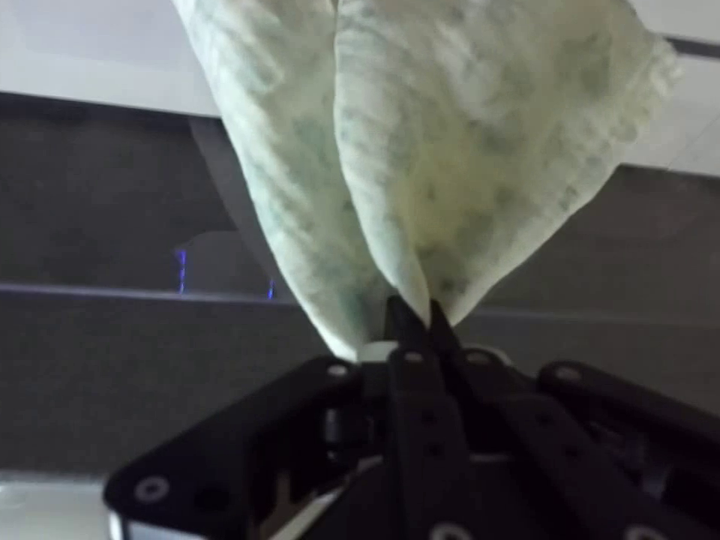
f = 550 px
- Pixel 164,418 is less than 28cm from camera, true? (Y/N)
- N
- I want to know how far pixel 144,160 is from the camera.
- Roughly 61cm.
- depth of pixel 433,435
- Looks like 9cm.
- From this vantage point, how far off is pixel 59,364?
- Its depth is about 47cm.
